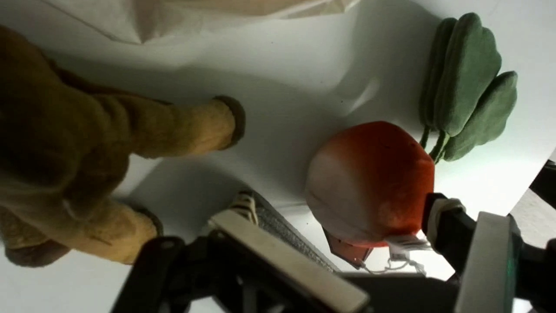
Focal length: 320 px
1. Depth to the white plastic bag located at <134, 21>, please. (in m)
0.17 m.
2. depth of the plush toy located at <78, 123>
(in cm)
11 cm.
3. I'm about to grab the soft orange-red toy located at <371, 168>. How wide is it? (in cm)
8 cm.
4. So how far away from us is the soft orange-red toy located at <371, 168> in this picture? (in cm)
18 cm.
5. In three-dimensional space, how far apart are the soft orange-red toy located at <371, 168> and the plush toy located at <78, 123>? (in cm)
14 cm.
